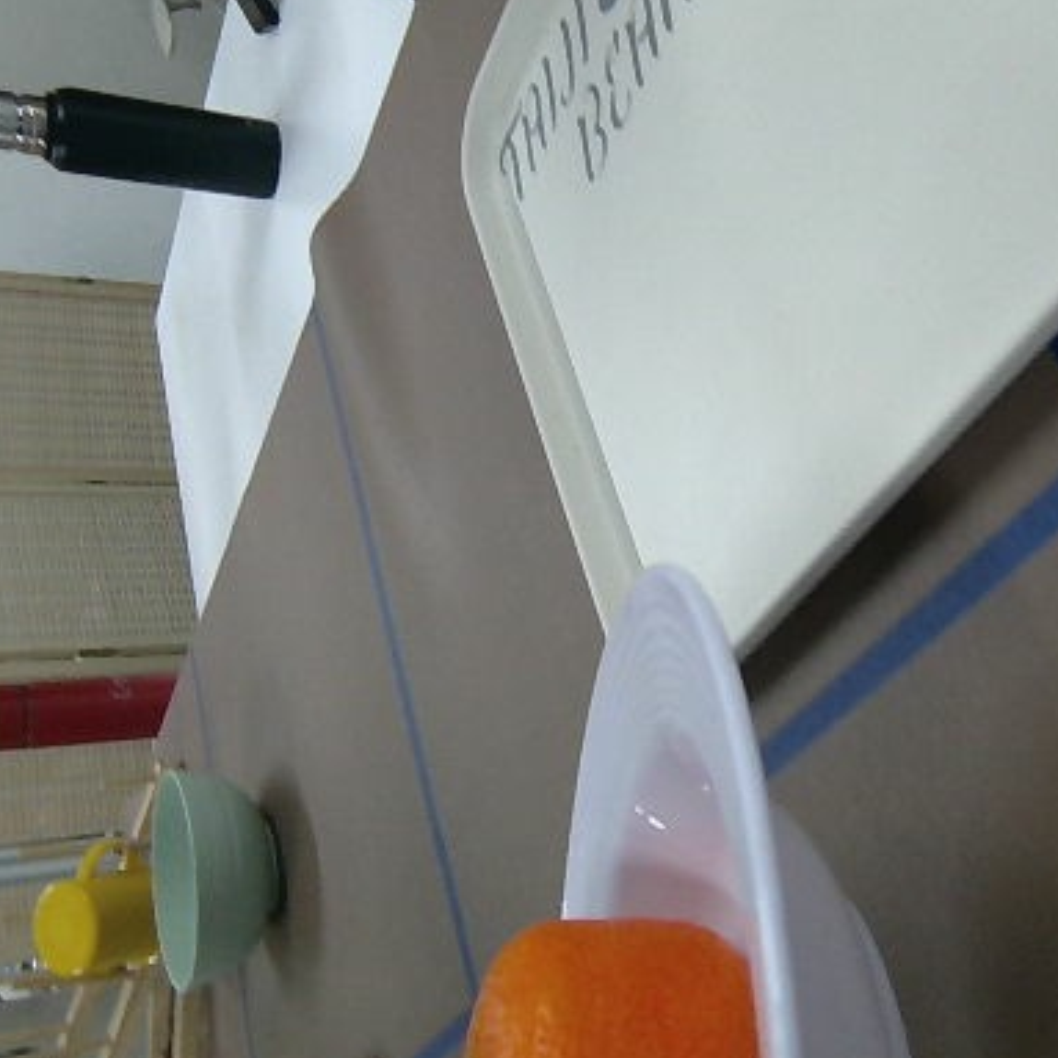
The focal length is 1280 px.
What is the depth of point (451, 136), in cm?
54.2
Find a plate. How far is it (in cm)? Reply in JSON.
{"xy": [675, 830], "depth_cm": 26.4}
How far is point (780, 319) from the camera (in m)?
0.348
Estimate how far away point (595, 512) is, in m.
0.428
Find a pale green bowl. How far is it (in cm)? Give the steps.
Position in the image: (216, 852)
Edges: (218, 777), (218, 976)
Apparent size = 976 - 777 = 199 px
Actual size ~ 11.8 cm
Depth = focal length * actual size / apparent size = 1280 * 11.8 / 199 = 75.9 cm
